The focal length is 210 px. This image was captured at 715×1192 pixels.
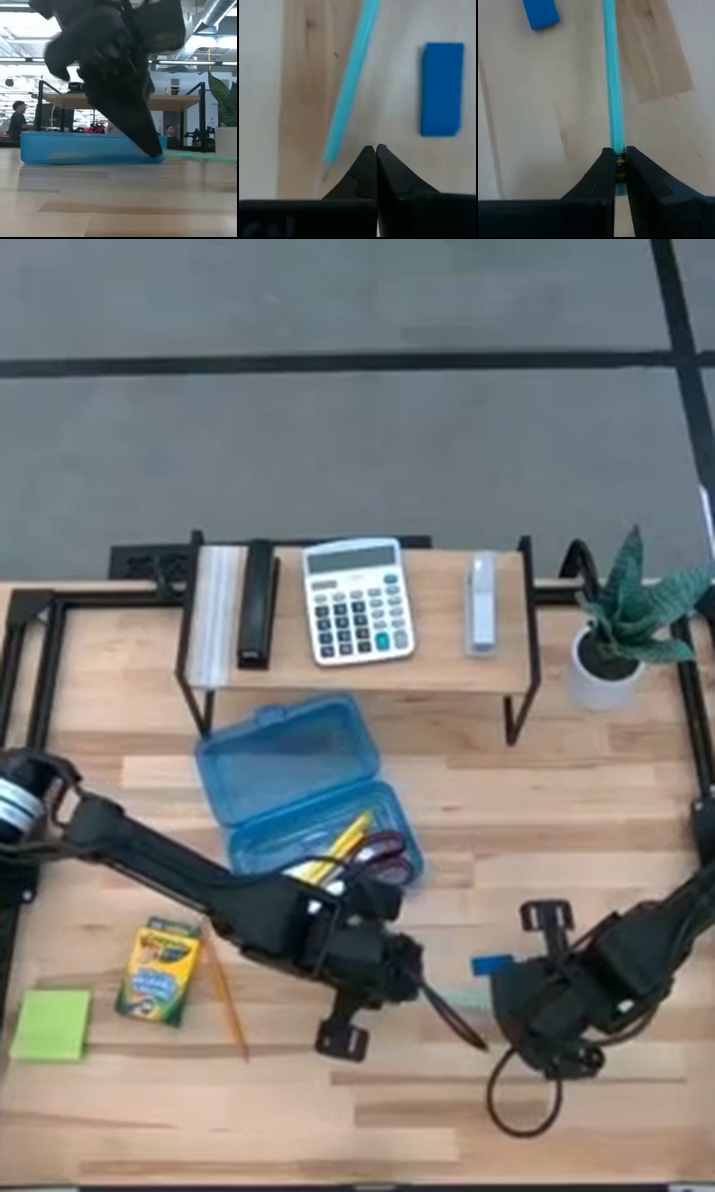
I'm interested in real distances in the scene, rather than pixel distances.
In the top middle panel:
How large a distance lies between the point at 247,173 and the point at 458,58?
0.413ft

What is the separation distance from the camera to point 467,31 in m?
0.112

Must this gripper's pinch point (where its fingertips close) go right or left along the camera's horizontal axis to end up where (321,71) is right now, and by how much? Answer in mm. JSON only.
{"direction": "left", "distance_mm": 25}

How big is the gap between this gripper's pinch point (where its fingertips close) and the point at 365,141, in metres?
0.009

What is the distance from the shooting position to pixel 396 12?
10.8 centimetres

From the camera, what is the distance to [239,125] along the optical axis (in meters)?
0.110

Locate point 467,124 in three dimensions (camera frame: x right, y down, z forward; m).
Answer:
(0.060, 0.003, 0.117)

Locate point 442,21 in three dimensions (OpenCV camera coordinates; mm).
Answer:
(44, -50, 110)

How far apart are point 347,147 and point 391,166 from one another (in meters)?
0.038

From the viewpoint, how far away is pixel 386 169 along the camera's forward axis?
77 millimetres

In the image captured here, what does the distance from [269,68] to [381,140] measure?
69 millimetres

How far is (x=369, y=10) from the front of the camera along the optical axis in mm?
107

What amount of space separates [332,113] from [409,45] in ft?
0.175

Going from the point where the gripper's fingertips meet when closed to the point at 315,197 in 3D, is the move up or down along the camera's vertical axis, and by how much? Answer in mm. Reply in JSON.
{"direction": "down", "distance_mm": 25}

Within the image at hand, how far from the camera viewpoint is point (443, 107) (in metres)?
0.112

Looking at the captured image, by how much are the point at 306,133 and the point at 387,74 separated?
5.2 cm

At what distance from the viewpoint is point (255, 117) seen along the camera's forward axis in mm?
110

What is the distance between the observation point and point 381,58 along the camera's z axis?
11.0 cm

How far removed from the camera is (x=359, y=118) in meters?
0.113

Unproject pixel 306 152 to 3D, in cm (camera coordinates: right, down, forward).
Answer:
(-2.8, 1.9, 11.3)

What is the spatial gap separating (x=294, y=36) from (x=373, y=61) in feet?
0.138

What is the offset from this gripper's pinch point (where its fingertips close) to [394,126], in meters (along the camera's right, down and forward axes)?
(0.013, -0.015, 0.005)
